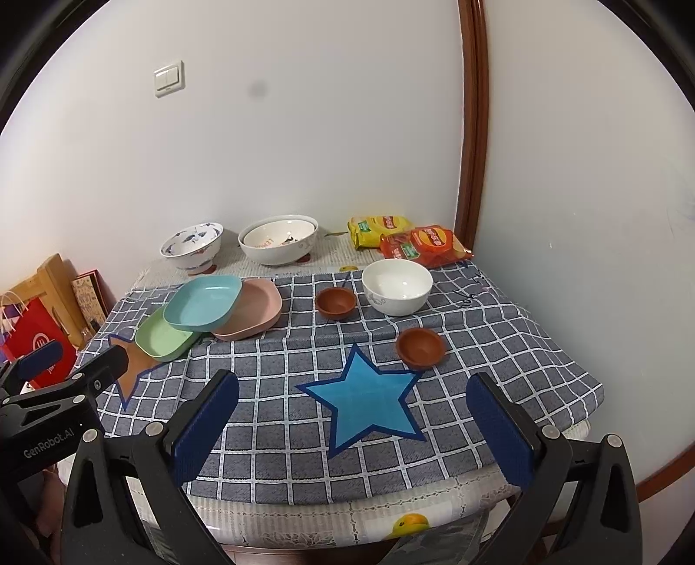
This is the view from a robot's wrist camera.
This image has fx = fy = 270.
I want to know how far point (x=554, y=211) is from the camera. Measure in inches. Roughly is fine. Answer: 17 in.
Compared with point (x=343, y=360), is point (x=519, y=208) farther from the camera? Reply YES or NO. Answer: YES.
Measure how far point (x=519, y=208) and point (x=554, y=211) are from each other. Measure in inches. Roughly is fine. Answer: 5 in.
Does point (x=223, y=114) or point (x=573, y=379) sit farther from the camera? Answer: Point (x=223, y=114).
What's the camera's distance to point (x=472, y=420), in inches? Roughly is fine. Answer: 12 in.
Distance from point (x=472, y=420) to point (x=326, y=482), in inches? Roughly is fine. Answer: 8 in.
